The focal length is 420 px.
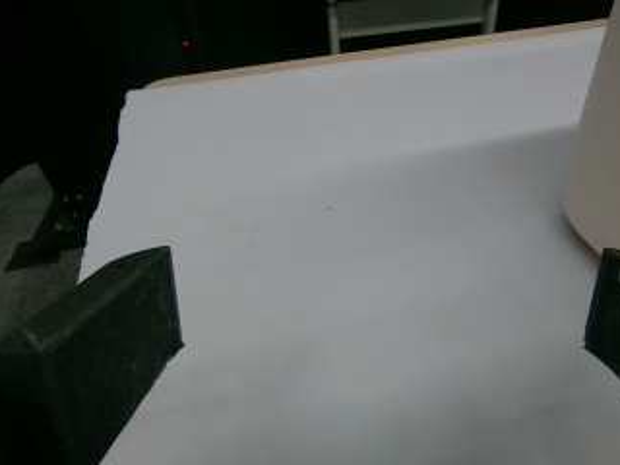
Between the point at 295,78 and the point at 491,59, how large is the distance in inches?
6.81

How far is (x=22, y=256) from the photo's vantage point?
4.409 feet

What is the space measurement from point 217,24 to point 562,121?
55.12 inches

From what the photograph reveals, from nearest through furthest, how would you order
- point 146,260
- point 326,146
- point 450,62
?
point 146,260 → point 326,146 → point 450,62

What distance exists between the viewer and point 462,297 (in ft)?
0.624

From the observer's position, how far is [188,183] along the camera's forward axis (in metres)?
0.278

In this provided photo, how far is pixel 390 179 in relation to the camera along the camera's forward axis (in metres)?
0.259

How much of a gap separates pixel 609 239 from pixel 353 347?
0.416ft

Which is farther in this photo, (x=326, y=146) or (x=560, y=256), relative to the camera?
(x=326, y=146)

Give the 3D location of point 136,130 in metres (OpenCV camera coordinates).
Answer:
(-0.133, -0.078, 0.335)

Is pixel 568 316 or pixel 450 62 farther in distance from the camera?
pixel 450 62

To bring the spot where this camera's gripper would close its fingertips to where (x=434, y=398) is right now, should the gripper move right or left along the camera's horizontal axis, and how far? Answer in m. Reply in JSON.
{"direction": "right", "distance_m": 0.029}

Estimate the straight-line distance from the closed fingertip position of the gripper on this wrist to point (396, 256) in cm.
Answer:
10.4

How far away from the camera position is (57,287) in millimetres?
1234

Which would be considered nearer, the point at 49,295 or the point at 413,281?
the point at 413,281

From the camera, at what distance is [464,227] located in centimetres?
22.2

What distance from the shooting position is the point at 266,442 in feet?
0.516

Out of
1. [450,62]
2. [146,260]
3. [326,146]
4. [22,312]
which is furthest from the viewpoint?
[22,312]

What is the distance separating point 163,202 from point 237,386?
0.136 m

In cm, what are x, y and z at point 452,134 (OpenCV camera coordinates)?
(10.0, -6.8, 28.6)

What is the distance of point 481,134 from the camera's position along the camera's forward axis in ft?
0.926

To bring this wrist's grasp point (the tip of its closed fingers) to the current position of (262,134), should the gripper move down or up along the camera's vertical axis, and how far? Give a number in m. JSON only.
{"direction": "up", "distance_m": 0.079}

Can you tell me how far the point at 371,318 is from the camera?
189 mm

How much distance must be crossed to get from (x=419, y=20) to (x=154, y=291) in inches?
60.39

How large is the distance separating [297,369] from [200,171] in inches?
6.37

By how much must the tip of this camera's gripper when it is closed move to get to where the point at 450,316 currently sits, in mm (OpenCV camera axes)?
(44, 30, 72)

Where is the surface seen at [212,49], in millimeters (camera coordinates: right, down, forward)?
(-334, -630, 1477)
